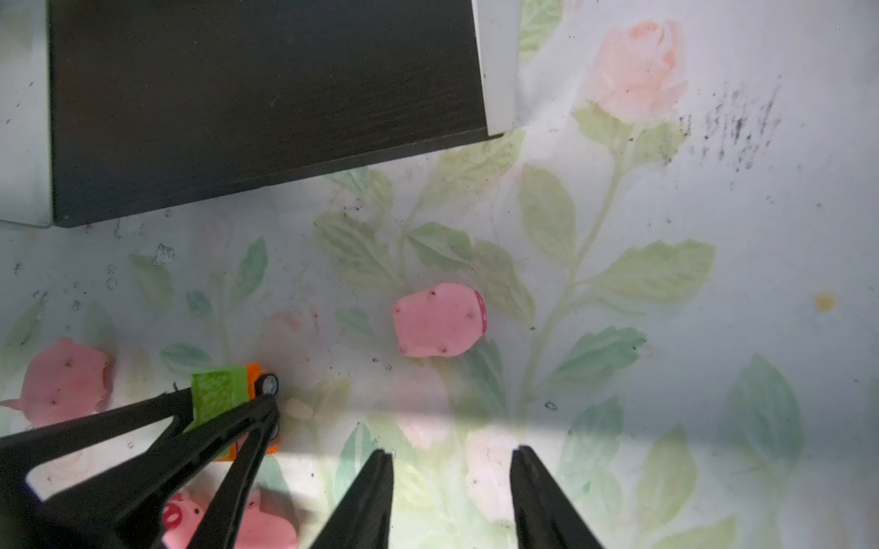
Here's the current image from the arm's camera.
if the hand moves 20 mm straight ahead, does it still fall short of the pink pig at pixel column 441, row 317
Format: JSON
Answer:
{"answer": true}
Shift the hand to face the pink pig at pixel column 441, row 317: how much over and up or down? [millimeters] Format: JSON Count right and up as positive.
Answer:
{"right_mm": -2, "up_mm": 16}
